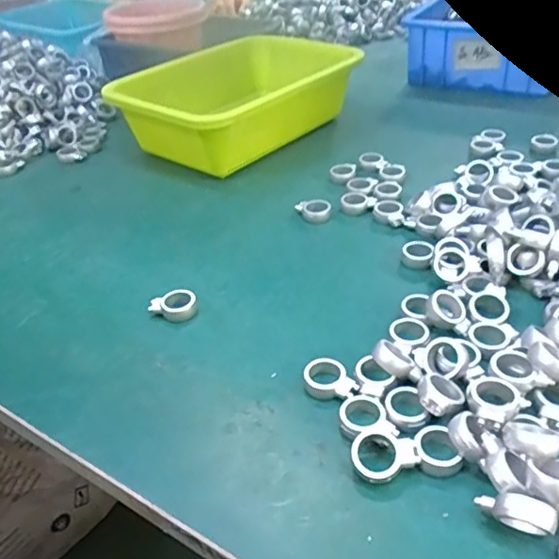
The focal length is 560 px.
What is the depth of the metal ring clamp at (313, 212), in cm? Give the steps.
Edge pixels: (294, 208), (331, 208)
Real size ~ 3.4 cm
Size in the image = 331 - 294 = 37 px
Depth = focal length * real size / size in the image = 560 * 3.4 / 37 = 51.5 cm
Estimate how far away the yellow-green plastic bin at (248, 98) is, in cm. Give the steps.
Edge pixels: (132, 135), (364, 57)
Real size ~ 28.6 cm
Size in the image = sqrt((364 - 132)**2 + (135 - 57)**2) = 245 px
Depth = focal length * real size / size in the image = 560 * 28.6 / 245 = 65.4 cm
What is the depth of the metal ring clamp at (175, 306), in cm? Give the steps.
Edge pixels: (147, 307), (196, 307)
Real size ~ 3.6 cm
Size in the image = 196 - 147 = 49 px
Depth = focal length * real size / size in the image = 560 * 3.6 / 49 = 41.1 cm
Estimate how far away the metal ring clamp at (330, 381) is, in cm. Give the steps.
Edge pixels: (304, 386), (358, 386)
Real size ~ 3.3 cm
Size in the image = 358 - 304 = 54 px
Depth = focal length * real size / size in the image = 560 * 3.3 / 54 = 34.2 cm
